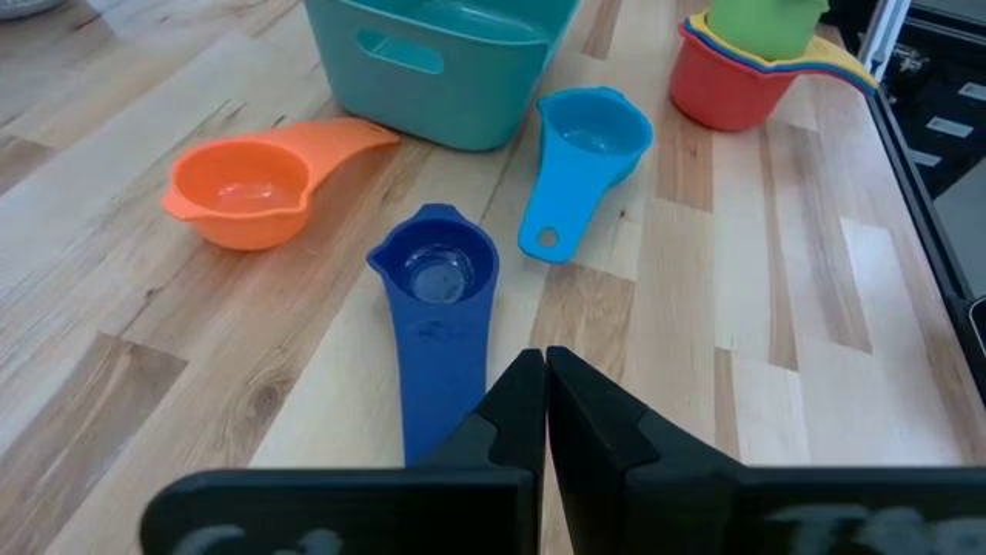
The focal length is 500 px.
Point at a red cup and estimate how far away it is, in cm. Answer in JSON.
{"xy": [727, 94], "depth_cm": 34.7}
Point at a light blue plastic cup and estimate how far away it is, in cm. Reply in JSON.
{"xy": [596, 133], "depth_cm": 32.1}
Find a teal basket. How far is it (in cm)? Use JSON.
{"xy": [436, 62], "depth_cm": 26.4}
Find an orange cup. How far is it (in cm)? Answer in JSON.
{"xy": [248, 178], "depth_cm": 24.8}
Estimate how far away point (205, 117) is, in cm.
29.6
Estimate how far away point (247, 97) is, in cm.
31.2
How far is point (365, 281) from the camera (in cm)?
24.1
